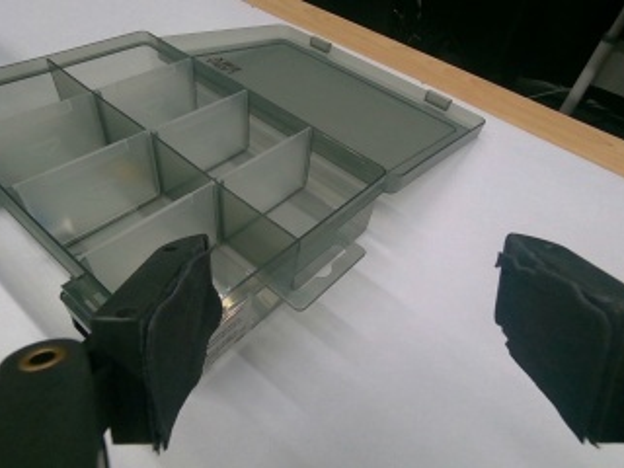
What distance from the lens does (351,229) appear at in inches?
8.46

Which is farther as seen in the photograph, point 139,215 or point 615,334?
point 139,215

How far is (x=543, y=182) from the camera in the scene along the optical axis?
0.282m

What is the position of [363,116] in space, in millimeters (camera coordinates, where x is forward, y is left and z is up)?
(312, -38, 87)

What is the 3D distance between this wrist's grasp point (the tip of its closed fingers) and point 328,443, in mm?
86

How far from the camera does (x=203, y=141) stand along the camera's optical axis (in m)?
0.235

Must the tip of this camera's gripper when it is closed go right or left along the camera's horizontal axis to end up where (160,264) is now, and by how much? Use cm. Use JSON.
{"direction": "left", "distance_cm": 3.9}

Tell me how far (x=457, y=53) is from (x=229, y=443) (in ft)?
6.264

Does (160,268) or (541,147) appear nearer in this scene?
(160,268)

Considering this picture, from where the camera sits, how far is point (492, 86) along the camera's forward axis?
1.351 feet

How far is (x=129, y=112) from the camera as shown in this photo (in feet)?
0.805

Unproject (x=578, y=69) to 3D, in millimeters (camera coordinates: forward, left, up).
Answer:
(1670, -1066, 659)

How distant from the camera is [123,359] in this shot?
0.214ft

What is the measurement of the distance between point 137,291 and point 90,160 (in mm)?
139

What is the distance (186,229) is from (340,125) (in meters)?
0.155

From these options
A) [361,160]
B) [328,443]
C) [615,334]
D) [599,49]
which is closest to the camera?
[615,334]

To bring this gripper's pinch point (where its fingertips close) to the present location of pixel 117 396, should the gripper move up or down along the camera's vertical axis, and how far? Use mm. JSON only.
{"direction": "down", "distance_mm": 19}

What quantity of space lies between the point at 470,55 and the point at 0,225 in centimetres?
176.4

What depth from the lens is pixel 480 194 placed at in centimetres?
26.7

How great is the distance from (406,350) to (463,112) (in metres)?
0.208

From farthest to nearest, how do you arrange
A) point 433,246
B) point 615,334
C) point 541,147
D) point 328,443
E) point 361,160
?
point 541,147 → point 433,246 → point 361,160 → point 328,443 → point 615,334

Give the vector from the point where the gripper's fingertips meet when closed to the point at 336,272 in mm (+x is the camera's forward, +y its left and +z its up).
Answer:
(56, 0, -9)

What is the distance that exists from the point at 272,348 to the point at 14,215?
117mm

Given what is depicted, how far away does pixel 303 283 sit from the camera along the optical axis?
163mm

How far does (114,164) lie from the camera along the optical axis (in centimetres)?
19.7

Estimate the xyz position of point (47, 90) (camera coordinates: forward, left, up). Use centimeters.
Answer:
(25.0, 15.6, 8.4)

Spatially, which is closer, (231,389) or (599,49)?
(231,389)
